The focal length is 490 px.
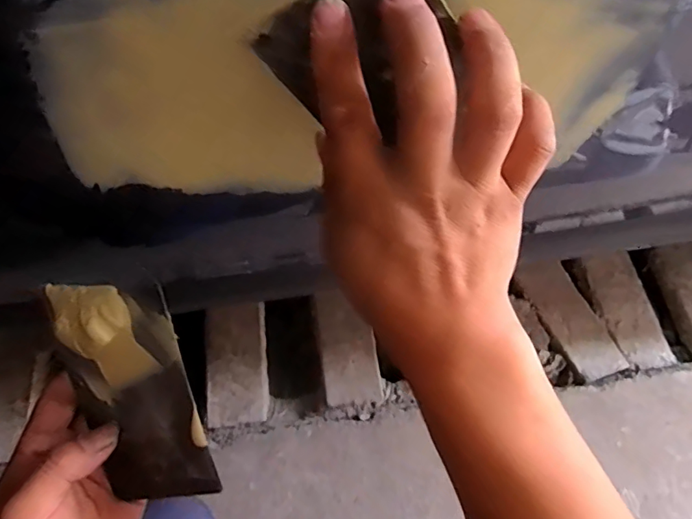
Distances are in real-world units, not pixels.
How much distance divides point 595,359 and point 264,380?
0.620 metres

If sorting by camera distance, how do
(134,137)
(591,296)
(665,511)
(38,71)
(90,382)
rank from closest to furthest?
(38,71)
(134,137)
(90,382)
(665,511)
(591,296)

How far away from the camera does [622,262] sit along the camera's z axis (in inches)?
38.58

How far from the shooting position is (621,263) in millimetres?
980

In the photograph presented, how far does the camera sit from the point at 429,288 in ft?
0.677

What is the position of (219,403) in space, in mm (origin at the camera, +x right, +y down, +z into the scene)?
(-220, 250, 847)

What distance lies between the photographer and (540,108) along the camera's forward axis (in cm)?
20.7

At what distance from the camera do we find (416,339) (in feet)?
0.698

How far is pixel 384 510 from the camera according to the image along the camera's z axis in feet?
2.550

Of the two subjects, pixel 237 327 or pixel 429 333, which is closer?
pixel 429 333

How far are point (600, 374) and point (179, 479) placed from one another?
856 mm

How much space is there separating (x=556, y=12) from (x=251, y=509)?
0.764 meters

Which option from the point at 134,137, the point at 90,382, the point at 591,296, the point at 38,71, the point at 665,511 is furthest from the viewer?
the point at 591,296

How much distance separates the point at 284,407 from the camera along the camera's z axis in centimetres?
88.5

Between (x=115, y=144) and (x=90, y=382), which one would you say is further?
(x=90, y=382)

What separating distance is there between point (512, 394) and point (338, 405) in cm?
68.2

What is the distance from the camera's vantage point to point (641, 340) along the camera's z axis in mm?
945

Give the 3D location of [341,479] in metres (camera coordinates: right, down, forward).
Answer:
(-0.007, 0.353, 0.788)

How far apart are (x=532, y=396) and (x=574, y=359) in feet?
2.628

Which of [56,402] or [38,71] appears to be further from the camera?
[56,402]

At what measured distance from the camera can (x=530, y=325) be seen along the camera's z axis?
0.949 meters

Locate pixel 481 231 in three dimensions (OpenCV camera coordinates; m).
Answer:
(0.058, -0.012, 0.208)

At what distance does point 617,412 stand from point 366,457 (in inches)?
17.14
